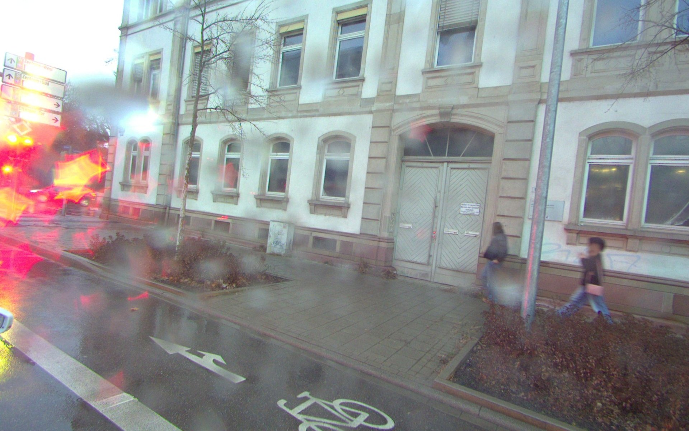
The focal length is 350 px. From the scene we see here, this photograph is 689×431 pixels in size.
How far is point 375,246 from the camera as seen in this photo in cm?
991

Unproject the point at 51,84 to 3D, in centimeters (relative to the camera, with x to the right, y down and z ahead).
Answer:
(-1144, -523, 1375)

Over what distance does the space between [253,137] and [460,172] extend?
7436 millimetres

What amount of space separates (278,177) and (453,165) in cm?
589

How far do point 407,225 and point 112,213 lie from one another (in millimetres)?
15164

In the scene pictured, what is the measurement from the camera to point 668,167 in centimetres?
696

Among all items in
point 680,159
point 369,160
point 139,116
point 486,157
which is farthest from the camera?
point 139,116

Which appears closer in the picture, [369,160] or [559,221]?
[559,221]

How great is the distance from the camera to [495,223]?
8.39 metres

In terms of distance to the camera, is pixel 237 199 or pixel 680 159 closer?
pixel 680 159

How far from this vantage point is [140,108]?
16457 mm

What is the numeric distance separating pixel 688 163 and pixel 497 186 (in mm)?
3417

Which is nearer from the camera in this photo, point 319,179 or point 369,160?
point 369,160

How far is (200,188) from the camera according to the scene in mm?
14276

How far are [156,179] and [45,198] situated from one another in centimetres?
1939

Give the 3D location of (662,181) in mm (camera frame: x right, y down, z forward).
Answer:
(6242, -837, 6986)

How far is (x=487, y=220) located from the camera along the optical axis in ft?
27.9

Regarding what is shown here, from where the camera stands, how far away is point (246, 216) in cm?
1280

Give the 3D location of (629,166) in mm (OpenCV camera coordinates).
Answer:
(5845, -1167, 7287)

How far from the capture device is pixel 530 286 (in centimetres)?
790

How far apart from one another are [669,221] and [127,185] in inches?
769

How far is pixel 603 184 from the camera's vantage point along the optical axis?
24.7ft

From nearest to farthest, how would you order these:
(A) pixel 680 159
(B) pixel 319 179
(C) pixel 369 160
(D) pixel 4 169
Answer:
(A) pixel 680 159, (C) pixel 369 160, (B) pixel 319 179, (D) pixel 4 169
